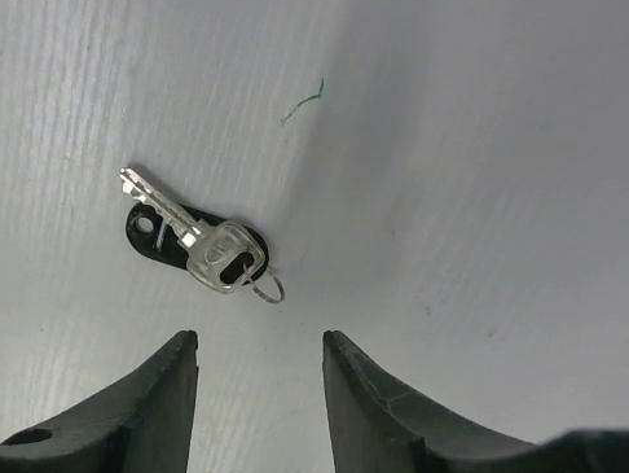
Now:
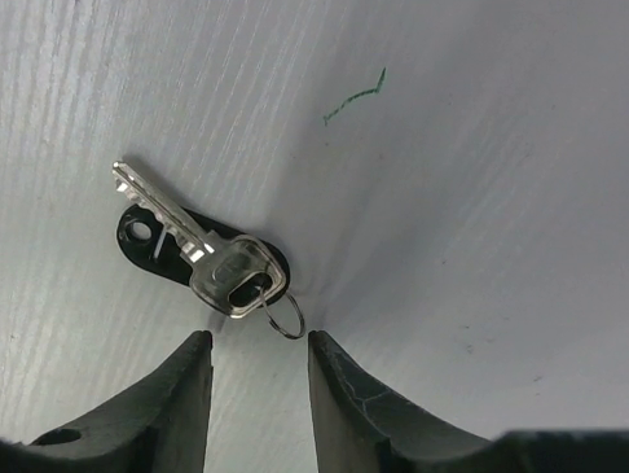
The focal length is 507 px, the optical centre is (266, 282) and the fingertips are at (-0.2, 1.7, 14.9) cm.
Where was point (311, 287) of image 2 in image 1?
[288, 263]
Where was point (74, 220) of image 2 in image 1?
[91, 220]
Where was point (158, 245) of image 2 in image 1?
[159, 236]
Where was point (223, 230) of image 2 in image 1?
[210, 218]
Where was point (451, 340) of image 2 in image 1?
[410, 302]
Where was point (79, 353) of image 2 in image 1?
[99, 340]
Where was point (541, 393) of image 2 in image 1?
[495, 349]
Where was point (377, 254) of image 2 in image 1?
[339, 230]
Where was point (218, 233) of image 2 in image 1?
[206, 221]
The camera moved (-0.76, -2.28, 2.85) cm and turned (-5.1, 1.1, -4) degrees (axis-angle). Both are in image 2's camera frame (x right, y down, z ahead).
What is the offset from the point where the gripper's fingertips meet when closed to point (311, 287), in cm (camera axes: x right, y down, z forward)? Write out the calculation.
Same point in image 1: (288, 263)
Lens distortion: small
Corrected for the turn = (288, 263) rotated by (5.1, -1.1, 4) degrees = (281, 219)
Shift in y = 219 − 287 = -68 px
Pixels from centre = 219 − 282 = -63 px
Depth = (focal length × move down − pixels from centre × move ahead) / shift = (507 × (-2.28) − (-63) × 2.85) / (-68) = (-1155.96 − (-179.55)) / (-68) = -976.41 / (-68) = 14.4 cm
Right of the camera = (x − centre x) × depth / focal length = (311 − 266) × 14.4 / 507 = 1.3 cm
Down from the camera = (y − centre y) × depth / focal length = (287 − 282) × 14.4 / 507 = 0.1 cm
From the fingertips = (right, down, depth) − fingertips = (1.3, 0.1, 14.4) − (-0.2, 1.7, 14.9) = (1.5, -1.6, -0.5) cm
Would the fingertips close on that exact spot? maybe
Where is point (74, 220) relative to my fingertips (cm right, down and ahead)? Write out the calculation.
Same point in image 1: (91, 220)
Lens distortion: small
Corrected for the turn = (91, 220) rotated by (5.1, -1.1, 4) degrees = (84, 160)
Shift in y = 160 − 220 = -60 px
Pixels from centre = 160 − 282 = -122 px
Depth = (focal length × move down − pixels from centre × move ahead) / shift = (507 × (-2.28) − (-122) × 2.85) / (-60) = (-1155.96 − (-347.7)) / (-60) = -808.26 / (-60) = 13.5 cm
Right of the camera = (x − centre x) × depth / focal length = (74 − 266) × 13.5 / 507 = -5.1 cm
Down from the camera = (y − centre y) × depth / focal length = (220 − 282) × 13.5 / 507 = -1.7 cm
From the fingertips = (right, down, depth) − fingertips = (-5.1, -1.7, 13.5) − (-0.2, 1.7, 14.9) = (-4.9, -3.4, -1.4) cm
Would the fingertips close on that exact spot? no
